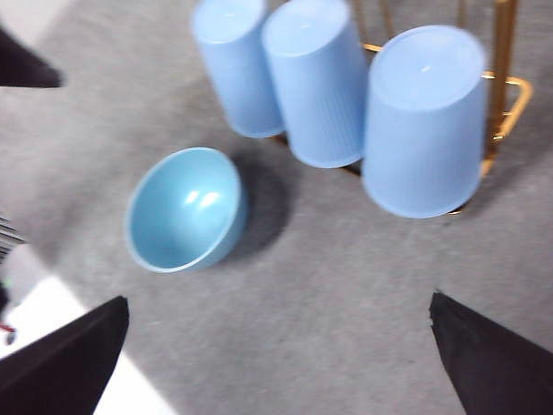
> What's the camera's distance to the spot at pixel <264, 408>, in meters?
around 0.328 m
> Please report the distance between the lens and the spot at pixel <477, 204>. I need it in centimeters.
around 31.9 cm
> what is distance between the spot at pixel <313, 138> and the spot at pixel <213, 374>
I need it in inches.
around 8.6 in
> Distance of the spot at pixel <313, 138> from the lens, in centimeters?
around 31.3 cm
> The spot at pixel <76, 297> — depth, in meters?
around 0.458 m
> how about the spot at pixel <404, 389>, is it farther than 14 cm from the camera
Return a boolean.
true
